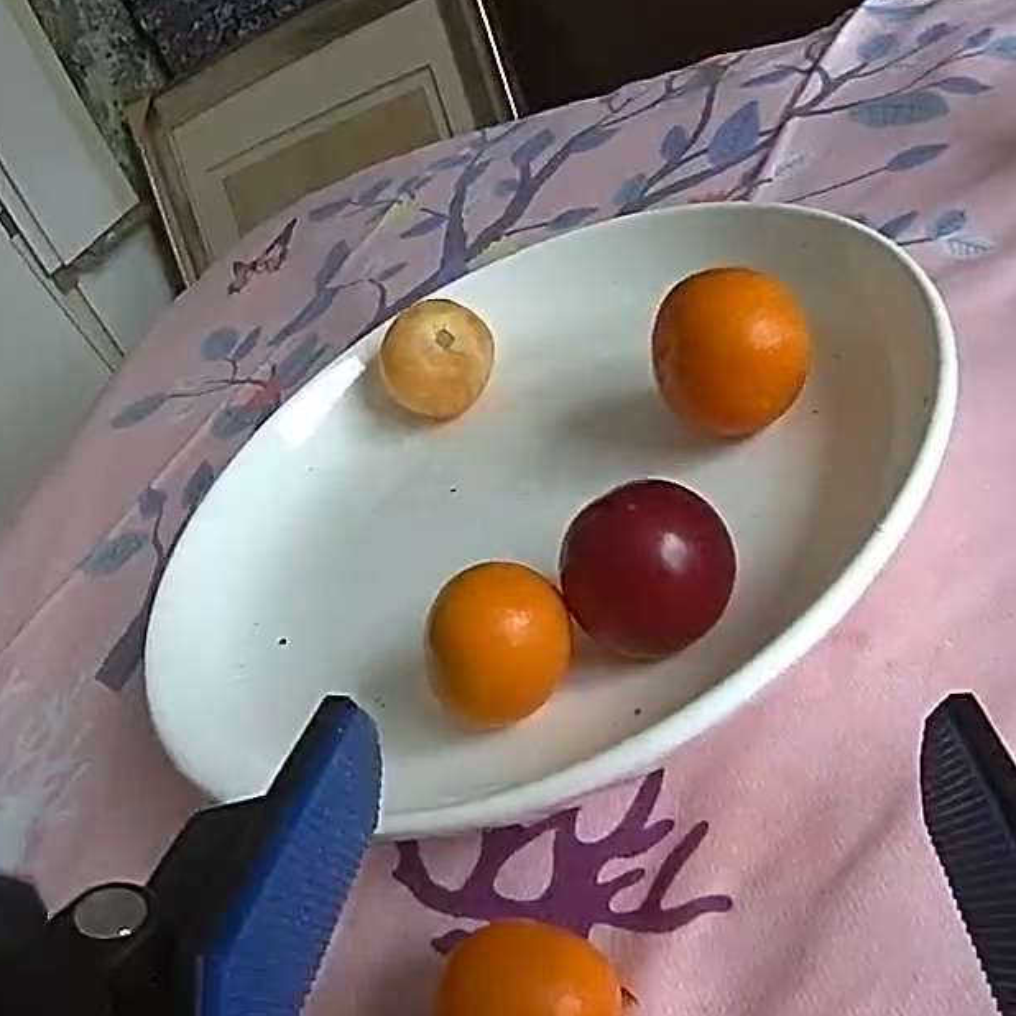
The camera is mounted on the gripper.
width of the yellow fruit at pixel [433, 362]? I need it in centimetres.
4.1
width of the red fruit at pixel [643, 563]? I need it in centimetres.
4.0
What's the range from the camera to the yellow fruit at pixel [433, 362]? I need it in centimetres.
35.1
